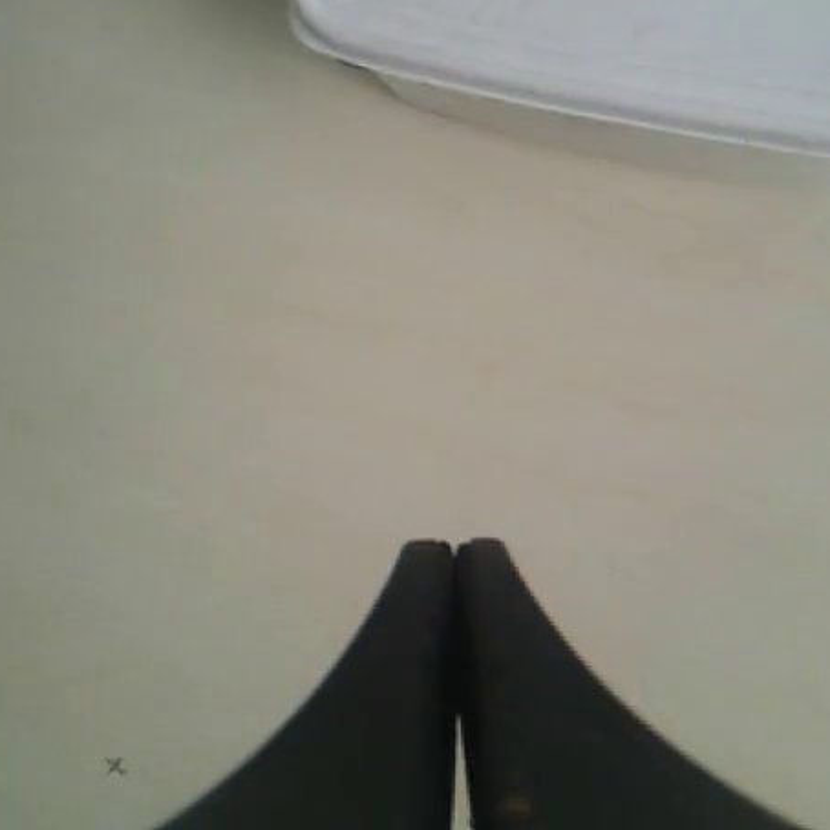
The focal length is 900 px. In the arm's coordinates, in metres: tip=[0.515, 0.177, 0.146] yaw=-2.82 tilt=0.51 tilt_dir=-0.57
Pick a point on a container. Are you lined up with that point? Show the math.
Container: at (648, 35)
Going straight down, the gripper lands at: (620, 479)
Gap right in the image ~ 0.012 m
Gap up in the image ~ 0.120 m
Image right, in the arm's axes = (cos(yaw), sin(yaw)) = (cos(-2.82), sin(-2.82)) = (-0.949, -0.316)
Image up, in the arm's axes = (-sin(yaw), cos(yaw)) = (0.316, -0.949)
Move = gap right * image right + gap up * image up = 0.012 * (-0.949, -0.316) + 0.120 * (0.316, -0.949) = (0.027, -0.118) m
Target = tip + move = (0.515, 0.177) + (0.027, -0.118) = (0.542, 0.059) m
Length of the move = sqrt(0.027**2 + (-0.118)**2) = 0.121 m
Lined up (within 0.02 m)? 0.121 >= 0.02, so no
